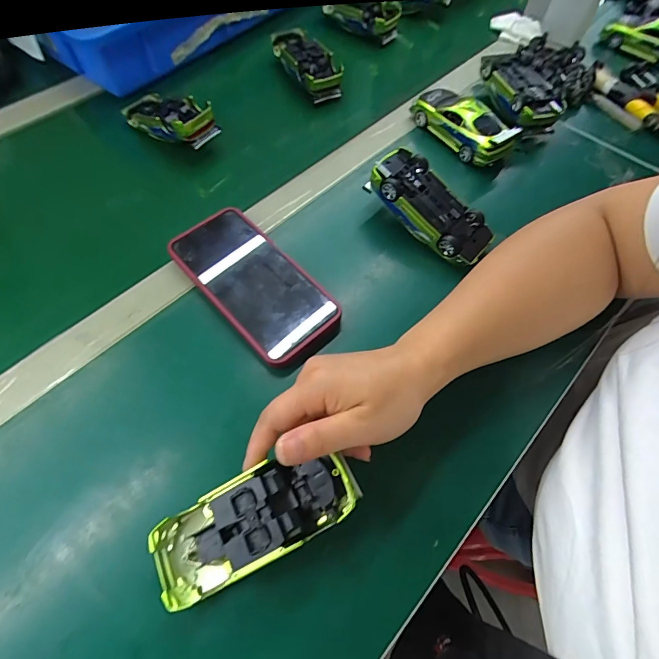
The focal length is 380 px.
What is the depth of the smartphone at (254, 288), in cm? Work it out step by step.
Edges: (201, 221), (316, 350)
Physical span across the line of sight ~ 15.4 cm
Apparent span = sqrt((316 - 201)**2 + (350 - 221)**2) = 173 px
Distance = focal length * physical span / apparent span = 380 * 15.4 / 173 = 33.8 cm
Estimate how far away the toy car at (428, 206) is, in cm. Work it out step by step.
Edges: (380, 159), (482, 257)
Physical span across the line of sight ~ 13.7 cm
Apparent span = sqrt((482 - 380)**2 + (257 - 159)**2) = 141 px
Distance = focal length * physical span / apparent span = 380 * 13.7 / 141 = 36.9 cm
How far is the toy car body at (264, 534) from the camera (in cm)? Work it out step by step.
Edges: (156, 572), (348, 467)
Physical span across the line of sight ~ 13.9 cm
Apparent span = sqrt((348 - 156)**2 + (572 - 467)**2) = 219 px
Distance = focal length * physical span / apparent span = 380 * 13.9 / 219 = 24.1 cm
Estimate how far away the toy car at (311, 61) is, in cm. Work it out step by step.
Edges: (280, 31), (338, 99)
Physical span across the line of sight ~ 11.7 cm
Apparent span = sqrt((338 - 280)**2 + (99 - 31)**2) = 89 px
Distance = focal length * physical span / apparent span = 380 * 11.7 / 89 = 50.0 cm
